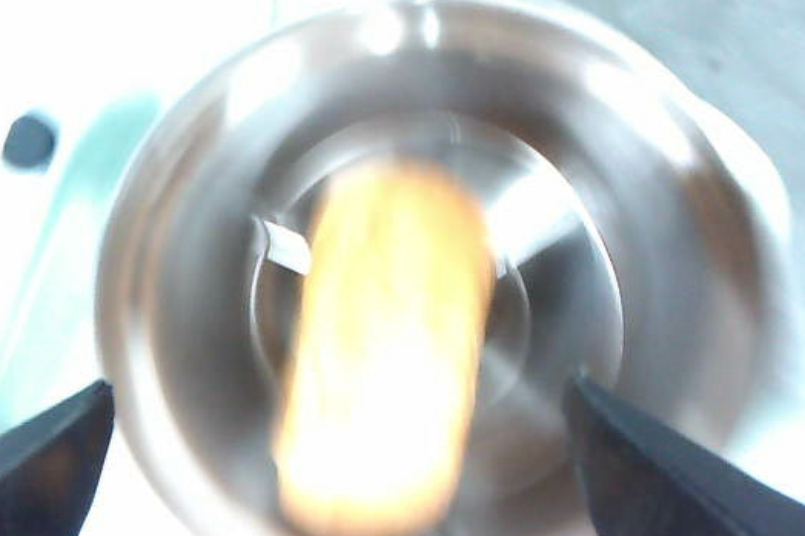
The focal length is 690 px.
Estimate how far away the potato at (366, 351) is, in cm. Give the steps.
Actual size ≈ 4.8 cm
Opposite edges: (291, 336), (478, 374)
Apparent size = √((478 - 291)² + (374 - 336)²) = 191 px
Depth = focal length × actual size / apparent size = 690 × 4.8 / 191 = 17.3 cm
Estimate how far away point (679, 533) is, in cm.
8.7
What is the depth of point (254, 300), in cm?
20.4
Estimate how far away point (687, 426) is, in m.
0.172
